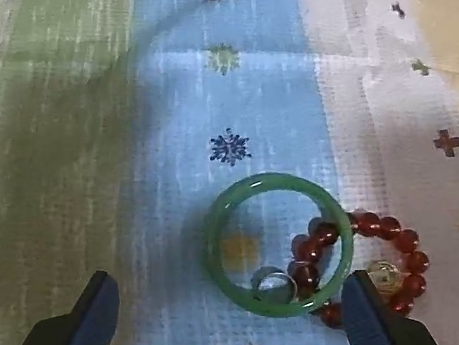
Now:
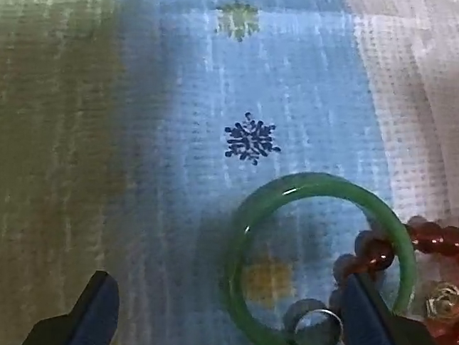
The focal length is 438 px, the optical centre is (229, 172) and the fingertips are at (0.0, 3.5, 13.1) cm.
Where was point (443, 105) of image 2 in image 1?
[386, 124]
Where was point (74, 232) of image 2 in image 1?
[95, 209]
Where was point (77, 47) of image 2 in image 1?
[100, 75]
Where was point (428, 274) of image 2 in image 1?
[369, 253]
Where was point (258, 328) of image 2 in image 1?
[231, 286]
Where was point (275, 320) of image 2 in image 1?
[244, 281]
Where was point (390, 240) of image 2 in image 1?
[335, 224]
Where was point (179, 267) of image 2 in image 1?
[172, 239]
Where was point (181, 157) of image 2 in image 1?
[176, 159]
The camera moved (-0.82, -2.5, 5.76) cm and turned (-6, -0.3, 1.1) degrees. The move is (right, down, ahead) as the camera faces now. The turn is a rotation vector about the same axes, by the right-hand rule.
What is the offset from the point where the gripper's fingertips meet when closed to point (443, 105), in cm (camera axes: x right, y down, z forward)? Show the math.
Same point in image 1: (386, 124)
Lens distortion: too large to triangulate
Depth ~ 19.8 cm
Right of the camera ~ 10.7 cm
Down from the camera ~ -3.3 cm
From the fingertips = (right, down, depth) - fingertips = (10.7, -3.3, 19.8) - (0.0, 3.5, 13.1) = (10.7, -6.8, 6.7) cm
Between the fingers? no
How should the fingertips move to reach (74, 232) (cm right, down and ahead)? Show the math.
Same point in image 1: (95, 209)
Lens distortion: small
With the camera's turn undone = (95, 209) rotated by (6, 0.3, -1.1) degrees = (98, 166)
Disparity in y = 166 - 232 = -66 px
Pixels from centre = 166 - 172 = -6 px
Depth = (focal length * move down - pixels from centre * move ahead) / disparity = (438 * (-2.5) - (-6) * 5.76) / (-66) = (-1095 - (-34.56)) / (-66) = -1060.44 / (-66) = 16.1 cm
Right of the camera ~ -6.0 cm
Down from the camera ~ 2.4 cm
From the fingertips = (right, down, depth) - fingertips = (-6.0, 2.4, 16.1) - (0.0, 3.5, 13.1) = (-6.0, -1.1, 3.0) cm
Between the fingers? no
